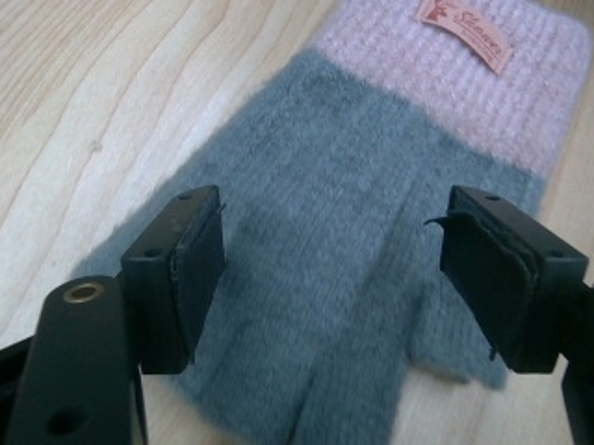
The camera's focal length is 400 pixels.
how far away is the point at column 203, row 26 from the camera in this shot
[1] 15.7 cm
[2] 32.4 cm

[1] 15.7 cm

Along the viewing direction, how far away is the point at column 182, row 310?
[1] 18.5 cm
[2] 11.8 cm
[3] 7.5 cm

[3] 7.5 cm

What's the z-distance of the point at column 234, row 258 from the camera?
[1] 17.4 cm
[2] 26.2 cm
[3] 7.6 cm
[4] 11.5 cm

[4] 11.5 cm

how far away is the point at column 60, row 117 from the camera in this shot
[1] 40.2 cm
[2] 23.7 cm
[3] 13.9 cm

[3] 13.9 cm

The point at column 270, row 282 — depth?
[1] 6.4 cm
[2] 11.2 cm

[2] 11.2 cm

Estimate the real-world distance between the point at column 91, row 45 and the point at column 270, row 282.
[1] 5.3 cm
[2] 2.5 cm
[3] 11.3 cm

[3] 11.3 cm

